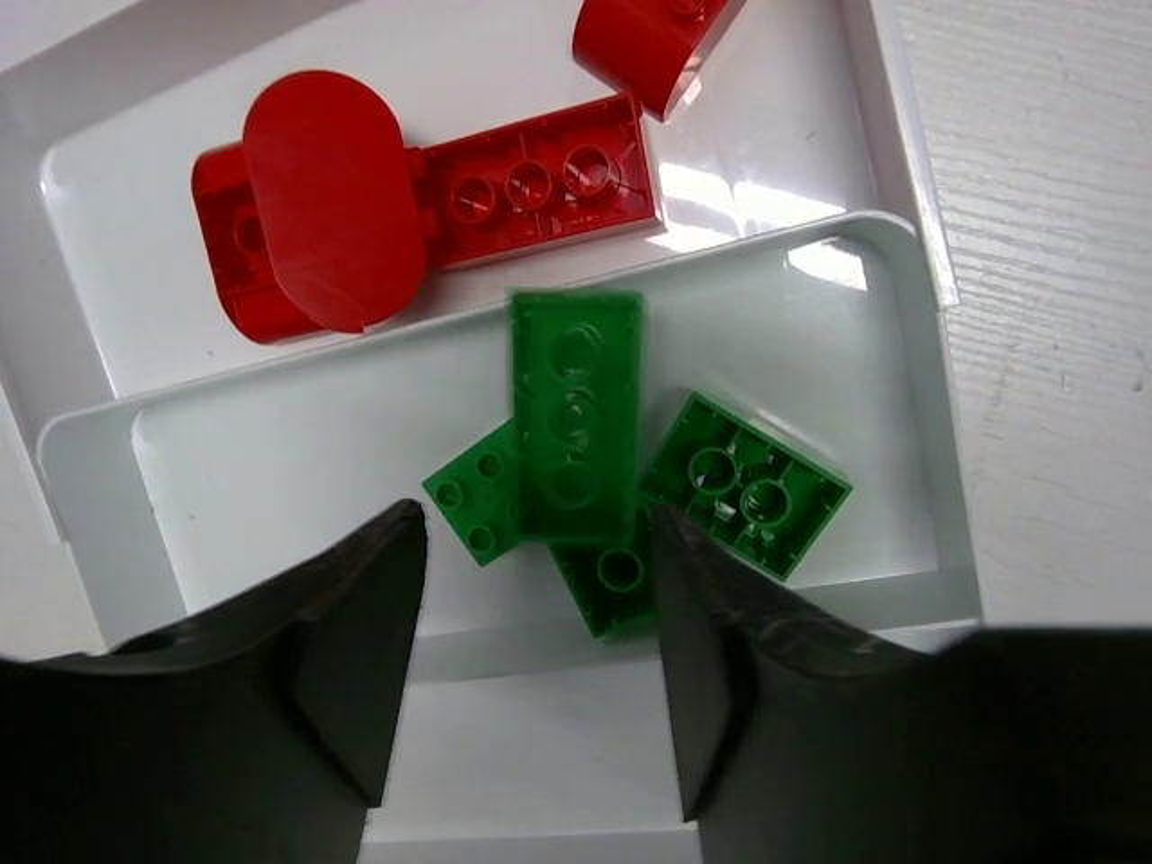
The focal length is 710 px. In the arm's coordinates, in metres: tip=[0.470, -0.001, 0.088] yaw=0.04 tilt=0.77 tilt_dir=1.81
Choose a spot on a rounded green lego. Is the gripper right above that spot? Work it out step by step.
Rounded green lego: pixel (713, 472)
Going straight down, the gripper lands at: (575, 478)
Error right in the image ~ 0.037 m
Error up in the image ~ 0.003 m
Image right, in the arm's axes = (cos(yaw), sin(yaw)) = (cos(0.04), sin(0.04)) = (0.999, 0.040)
Image up, in the arm's axes = (-sin(yaw), cos(yaw)) = (-0.040, 0.999)
Move = error right * image right + error up * image up = 0.037 * (0.999, 0.040) + 0.003 * (-0.040, 0.999) = (0.037, 0.004) m
Goal = tip + move = (0.470, -0.001) + (0.037, 0.004) = (0.507, 0.003) m
Length of the move = sqrt(0.037**2 + 0.004**2) = 0.037 m
Lined up (within 0.02 m)? 0.037 >= 0.02, so no
